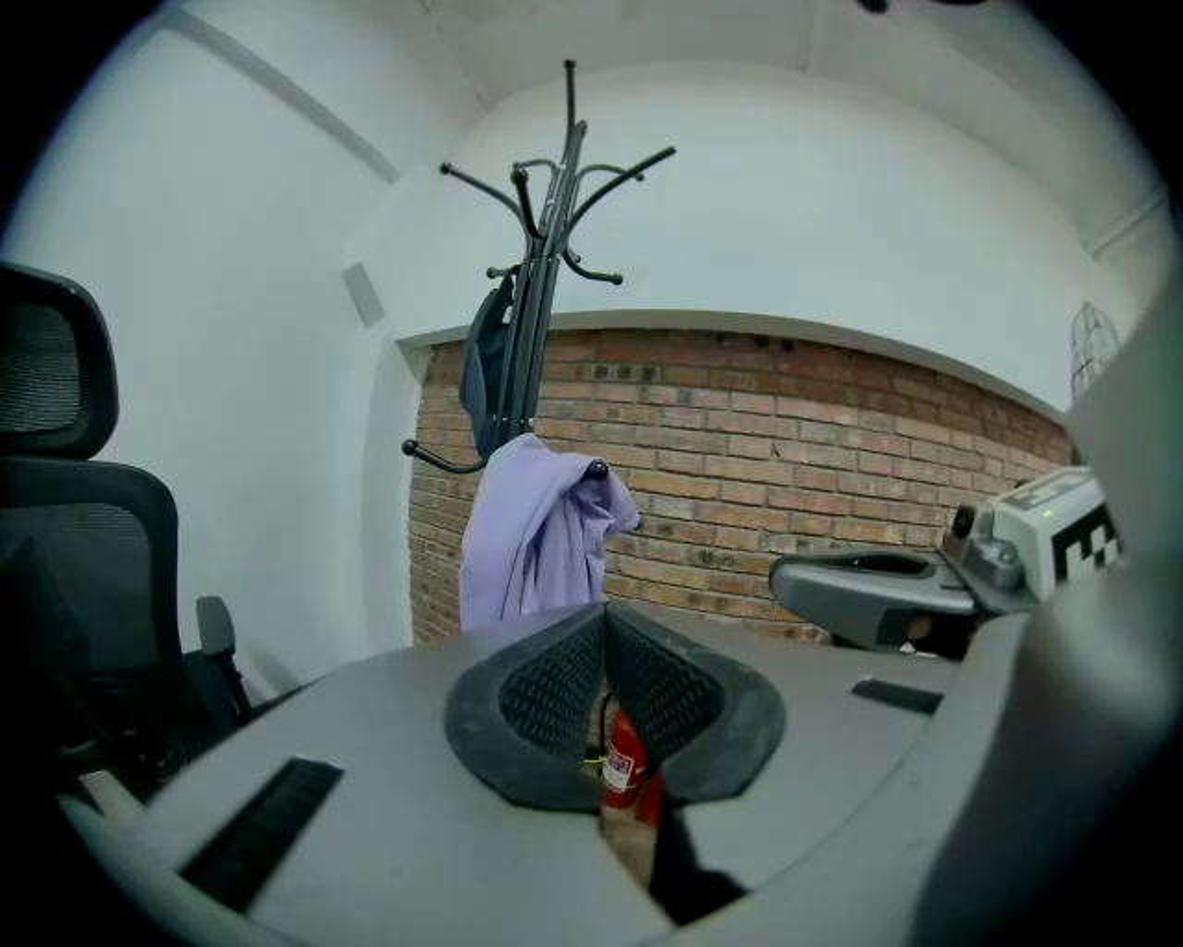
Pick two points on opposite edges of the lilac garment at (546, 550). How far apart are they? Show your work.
True size ≈ 15.9 cm
Endpoints: (469, 521), (602, 572)
Size in the image = sqrt((602 - 469)^2 + (572 - 521)^2) = 142 px
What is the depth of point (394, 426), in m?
0.88
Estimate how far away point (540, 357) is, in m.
0.35
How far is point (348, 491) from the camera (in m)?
0.78
